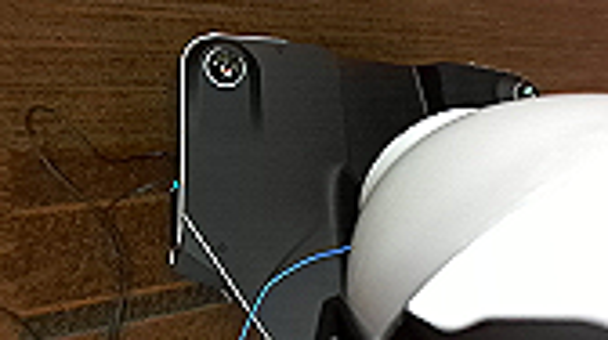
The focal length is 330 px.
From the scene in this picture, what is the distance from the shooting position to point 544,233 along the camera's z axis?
0.10 metres

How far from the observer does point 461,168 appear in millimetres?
139

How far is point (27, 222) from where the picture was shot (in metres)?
0.60

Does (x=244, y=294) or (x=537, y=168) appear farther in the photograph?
(x=244, y=294)

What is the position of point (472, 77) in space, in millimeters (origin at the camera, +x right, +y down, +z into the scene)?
(306, -168, 597)

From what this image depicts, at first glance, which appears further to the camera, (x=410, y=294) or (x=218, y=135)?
(x=218, y=135)

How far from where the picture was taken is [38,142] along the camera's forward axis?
0.59 metres

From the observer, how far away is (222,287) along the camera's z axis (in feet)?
1.45

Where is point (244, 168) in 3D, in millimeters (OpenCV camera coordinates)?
(-77, -3, 426)

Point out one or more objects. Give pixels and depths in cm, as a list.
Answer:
- white round bowl (479, 207): 11.9 cm

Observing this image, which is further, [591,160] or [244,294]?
[244,294]

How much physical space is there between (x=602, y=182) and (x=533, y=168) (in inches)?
0.86

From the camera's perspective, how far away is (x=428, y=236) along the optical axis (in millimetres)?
128

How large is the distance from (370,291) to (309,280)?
10.22 inches

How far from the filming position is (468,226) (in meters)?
0.12

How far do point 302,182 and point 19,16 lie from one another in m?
0.65

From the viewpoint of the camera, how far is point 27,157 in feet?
1.97

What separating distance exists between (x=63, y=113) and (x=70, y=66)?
9.4cm
